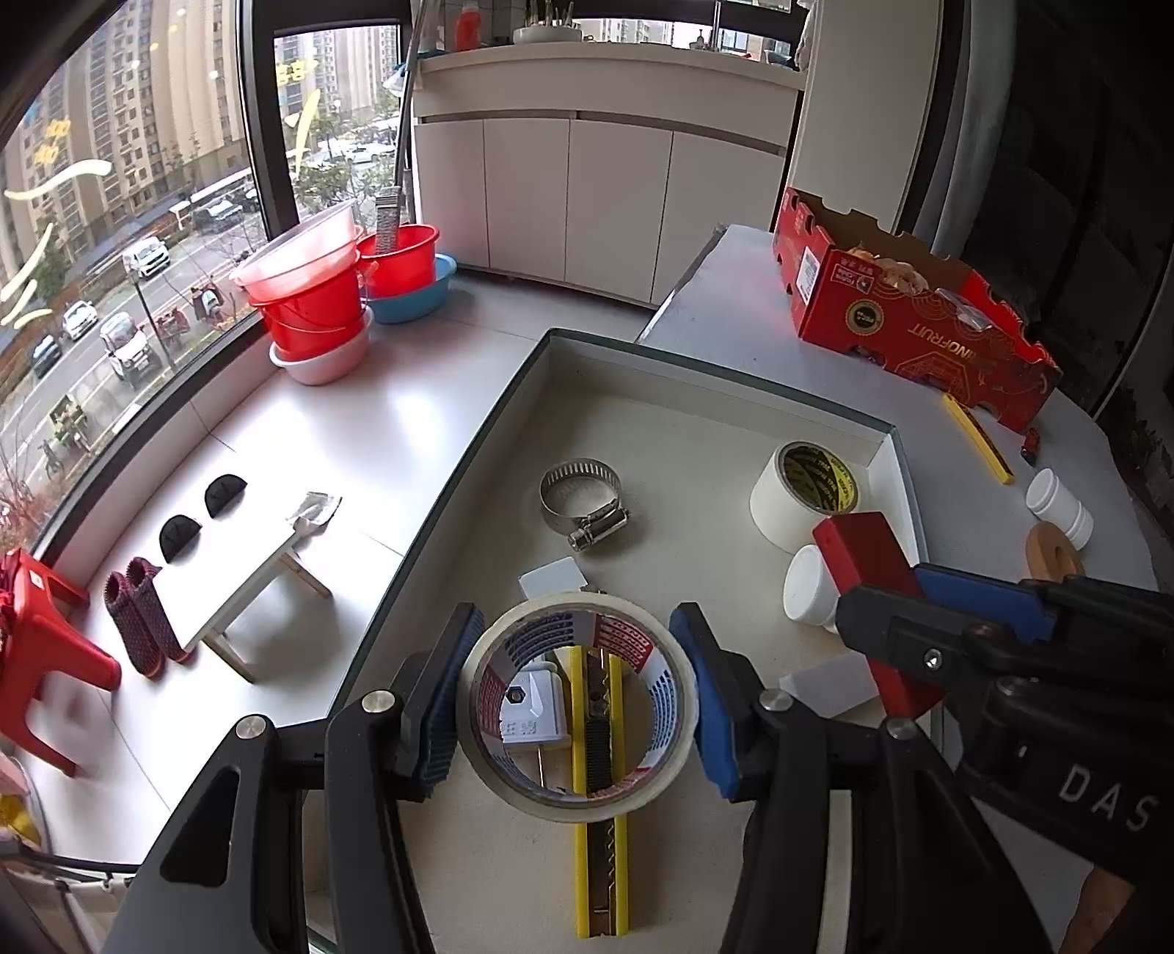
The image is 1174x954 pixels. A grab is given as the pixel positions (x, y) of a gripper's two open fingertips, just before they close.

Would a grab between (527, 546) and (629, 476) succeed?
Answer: Yes

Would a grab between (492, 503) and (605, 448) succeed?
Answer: No

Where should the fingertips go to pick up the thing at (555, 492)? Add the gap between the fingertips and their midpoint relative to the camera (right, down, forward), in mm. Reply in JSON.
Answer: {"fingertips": [[514, 498], [650, 517]], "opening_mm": 60, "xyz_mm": [3, 3, 194]}

